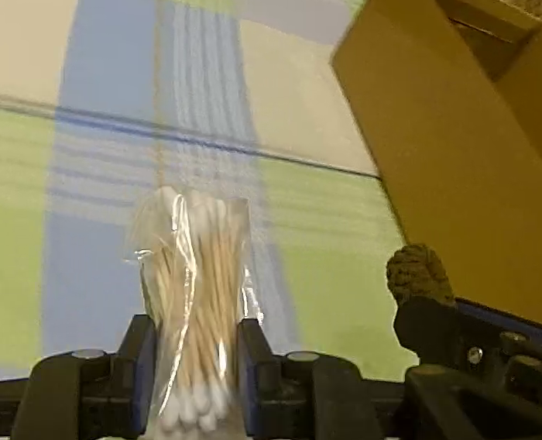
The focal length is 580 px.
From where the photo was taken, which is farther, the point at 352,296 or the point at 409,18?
the point at 409,18

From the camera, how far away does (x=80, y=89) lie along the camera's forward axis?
1.242 ft

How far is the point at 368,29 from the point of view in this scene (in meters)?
0.49

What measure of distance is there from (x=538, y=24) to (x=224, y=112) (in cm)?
37.1

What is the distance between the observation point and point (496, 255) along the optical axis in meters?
0.35

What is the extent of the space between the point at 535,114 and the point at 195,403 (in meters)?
0.55

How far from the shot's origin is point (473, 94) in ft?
1.22

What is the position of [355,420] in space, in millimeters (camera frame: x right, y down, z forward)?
(13, 30, 83)

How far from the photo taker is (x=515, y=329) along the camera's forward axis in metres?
0.19

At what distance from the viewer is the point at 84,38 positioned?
0.41 metres

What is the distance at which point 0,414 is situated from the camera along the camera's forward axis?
87 mm

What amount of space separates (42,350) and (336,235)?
0.723ft

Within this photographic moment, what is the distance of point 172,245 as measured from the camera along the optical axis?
0.520 ft

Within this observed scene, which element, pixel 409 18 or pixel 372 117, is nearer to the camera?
pixel 409 18

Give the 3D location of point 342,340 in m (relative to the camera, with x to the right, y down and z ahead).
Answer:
(0.045, 0.074, 0.351)

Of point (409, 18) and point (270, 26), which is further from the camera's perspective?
point (270, 26)

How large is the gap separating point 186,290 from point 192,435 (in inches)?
1.55

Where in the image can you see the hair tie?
(420,273)
